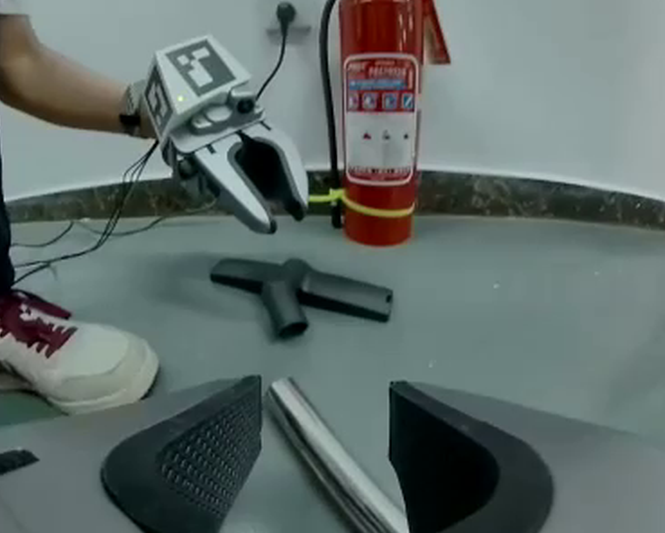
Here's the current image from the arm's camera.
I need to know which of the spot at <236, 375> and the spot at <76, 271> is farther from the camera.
spot at <76, 271>

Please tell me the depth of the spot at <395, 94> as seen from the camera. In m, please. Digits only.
0.344

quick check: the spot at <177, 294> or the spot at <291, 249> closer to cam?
spot at <177, 294>

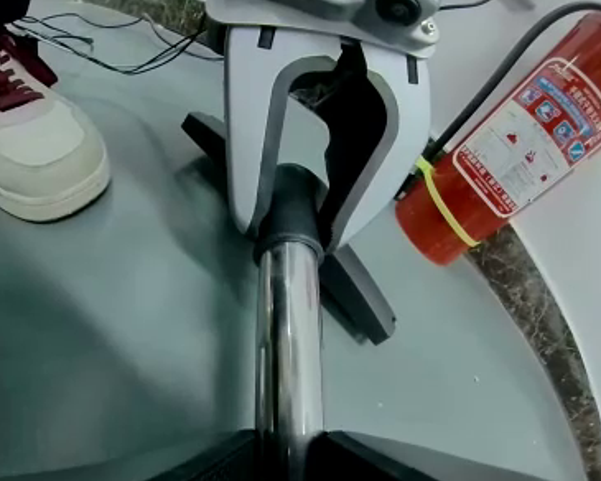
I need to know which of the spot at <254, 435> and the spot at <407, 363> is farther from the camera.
spot at <407, 363>

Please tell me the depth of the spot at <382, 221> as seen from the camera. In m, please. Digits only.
0.348

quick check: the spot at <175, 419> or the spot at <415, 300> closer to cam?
spot at <175, 419>

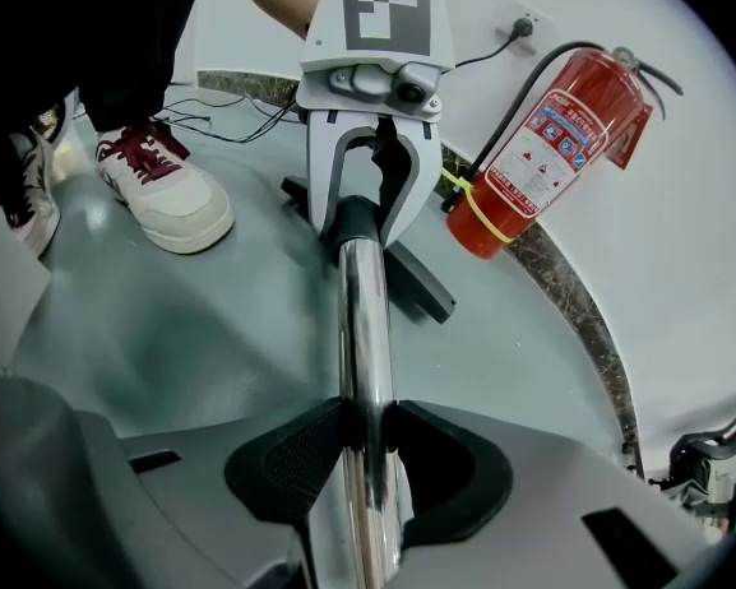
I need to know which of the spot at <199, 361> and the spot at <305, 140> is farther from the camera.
spot at <305, 140>

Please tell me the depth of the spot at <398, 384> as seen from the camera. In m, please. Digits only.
0.186

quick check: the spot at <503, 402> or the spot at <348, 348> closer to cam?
spot at <348, 348>

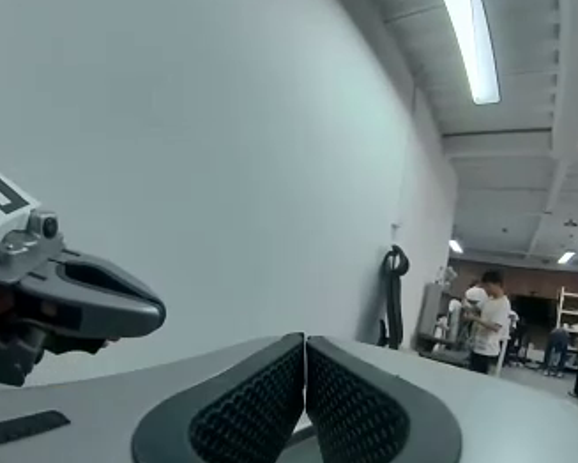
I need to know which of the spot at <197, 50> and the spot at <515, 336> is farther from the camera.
spot at <515, 336>

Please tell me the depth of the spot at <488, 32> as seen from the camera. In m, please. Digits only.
0.959

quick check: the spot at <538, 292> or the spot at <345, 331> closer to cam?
spot at <345, 331>

